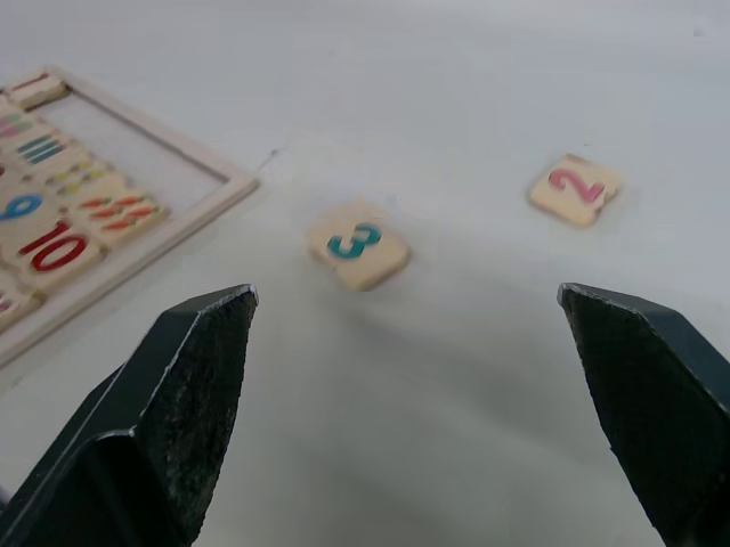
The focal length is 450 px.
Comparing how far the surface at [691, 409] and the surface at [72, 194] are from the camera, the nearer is the surface at [691, 409].
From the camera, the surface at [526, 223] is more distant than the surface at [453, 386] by 0.046 metres.
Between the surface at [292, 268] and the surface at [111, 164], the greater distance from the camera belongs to the surface at [111, 164].
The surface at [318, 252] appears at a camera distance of 0.169 metres.
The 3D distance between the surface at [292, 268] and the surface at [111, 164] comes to 0.117 metres.
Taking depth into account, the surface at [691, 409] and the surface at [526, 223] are 0.119 metres apart.
